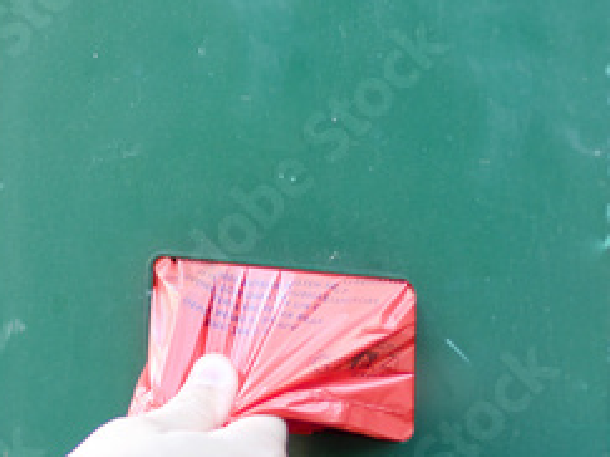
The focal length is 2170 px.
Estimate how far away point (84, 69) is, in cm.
96.7
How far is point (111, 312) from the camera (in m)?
0.96
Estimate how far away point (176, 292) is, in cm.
92.5
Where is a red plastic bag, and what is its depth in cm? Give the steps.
Position in the image: (287, 342)
Edges: (151, 317), (412, 367)
Size in pixels = sqrt((412 - 151)**2 + (367 - 317)**2) = 266 px
Actual size ~ 10.9 cm
Distance from the camera = focal length * actual size / size in pixels = 2170 * 10.9 / 266 = 88.9 cm
